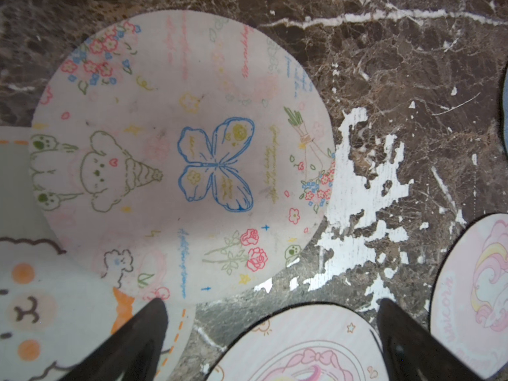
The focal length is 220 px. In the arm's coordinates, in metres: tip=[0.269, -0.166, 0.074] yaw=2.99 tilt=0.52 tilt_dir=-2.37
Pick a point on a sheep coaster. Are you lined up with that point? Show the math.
Sheep coaster: pixel (29, 295)
Where the gripper would land: (243, 255)
Gap right in the image: about -0.117 m
Gap up in the image: about -0.008 m
Image right, in the arm's axes = (cos(yaw), sin(yaw)) = (cos(2.99), sin(2.99)) = (-0.989, 0.151)
Image up, in the arm's axes = (-sin(yaw), cos(yaw)) = (-0.151, -0.989)
Move = gap right * image right + gap up * image up = -0.117 * (-0.989, 0.151) + (-0.008) * (-0.151, -0.989) = (0.117, -0.010) m
New position = tip + move = (0.269, -0.166) + (0.117, -0.010) = (0.386, -0.176) m
Length of the move = sqrt(0.117^2 + (-0.010)^2) = 0.117 m
Lined up (within 0.02 m)? 0.117 >= 0.02, so no
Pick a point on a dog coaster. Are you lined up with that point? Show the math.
Dog coaster: pixel (184, 150)
Where the gripper would land: (243, 255)
Gap right in the image: about -0.036 m
Gap up in the image: about 0.066 m
Image right, in the arm's axes = (cos(yaw), sin(yaw)) = (cos(2.99), sin(2.99)) = (-0.989, 0.151)
Image up, in the arm's axes = (-sin(yaw), cos(yaw)) = (-0.151, -0.989)
Move = gap right * image right + gap up * image up = -0.036 * (-0.989, 0.151) + 0.066 * (-0.151, -0.989) = (0.026, -0.071) m
New position = tip + move = (0.269, -0.166) + (0.026, -0.071) = (0.295, -0.237) m
Length of the move = sqrt(0.026^2 + (-0.071)^2) = 0.076 m
Lined up (within 0.02 m)? 0.076 >= 0.02, so no
